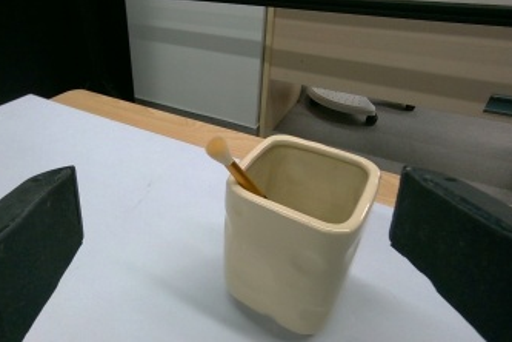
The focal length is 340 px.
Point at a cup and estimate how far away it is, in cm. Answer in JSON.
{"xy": [294, 230], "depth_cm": 17.9}
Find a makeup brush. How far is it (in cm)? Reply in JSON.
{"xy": [217, 150], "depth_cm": 18.4}
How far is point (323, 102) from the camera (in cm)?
183.4
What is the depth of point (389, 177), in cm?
41.1
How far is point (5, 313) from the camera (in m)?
0.063
